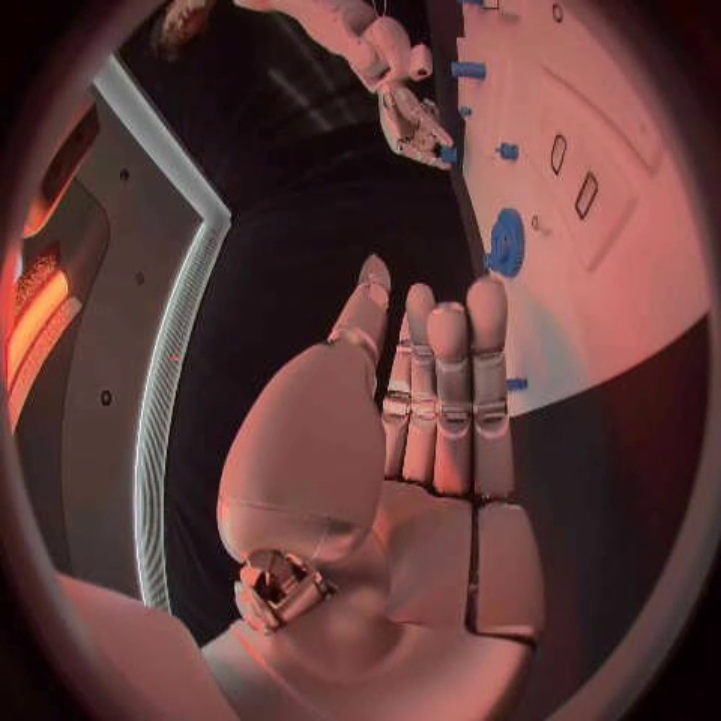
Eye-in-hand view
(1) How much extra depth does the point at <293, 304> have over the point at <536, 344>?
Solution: around 859 mm
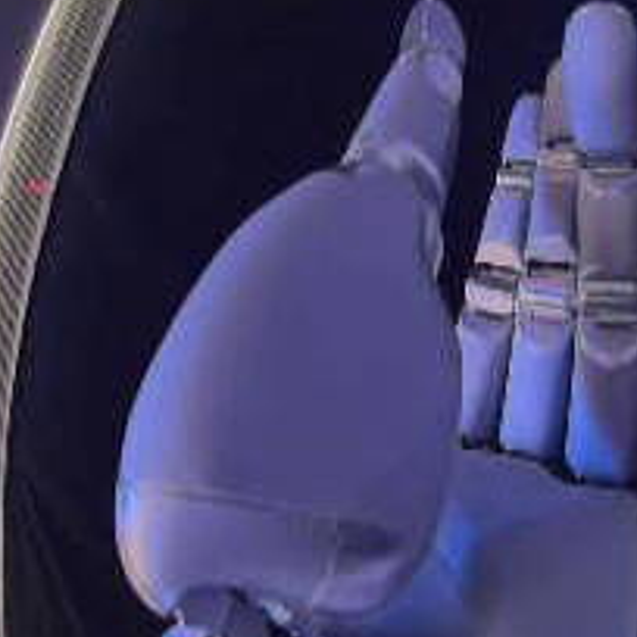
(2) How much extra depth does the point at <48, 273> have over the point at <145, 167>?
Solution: around 182 mm
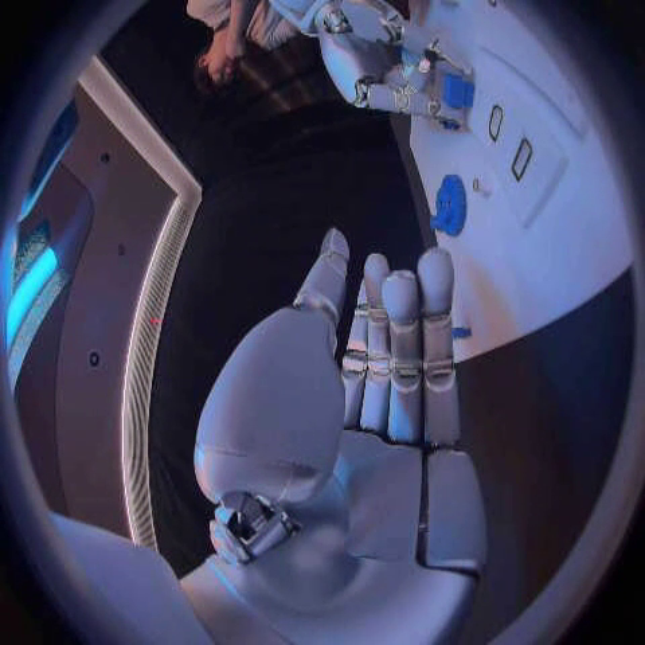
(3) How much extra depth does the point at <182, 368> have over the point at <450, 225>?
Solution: around 805 mm
